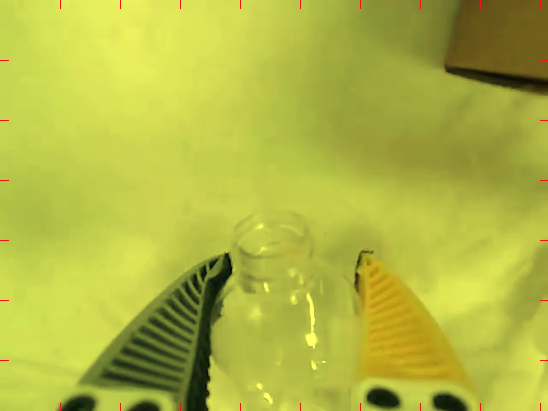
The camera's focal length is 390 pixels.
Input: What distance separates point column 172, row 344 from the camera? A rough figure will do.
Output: Point column 172, row 344 sits about 111 mm away.
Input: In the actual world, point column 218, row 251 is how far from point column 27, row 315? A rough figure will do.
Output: approx 86 mm
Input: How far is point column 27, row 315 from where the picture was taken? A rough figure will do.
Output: That's 160 mm.
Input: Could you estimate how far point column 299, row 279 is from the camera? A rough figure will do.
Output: Around 135 mm.
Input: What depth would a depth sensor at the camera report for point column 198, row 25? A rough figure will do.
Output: 120 mm.
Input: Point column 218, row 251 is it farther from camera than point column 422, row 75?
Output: Yes
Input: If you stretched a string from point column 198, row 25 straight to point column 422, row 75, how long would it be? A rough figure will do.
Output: Estimated: 72 mm.
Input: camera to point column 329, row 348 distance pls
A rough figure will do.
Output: It's about 128 mm away.
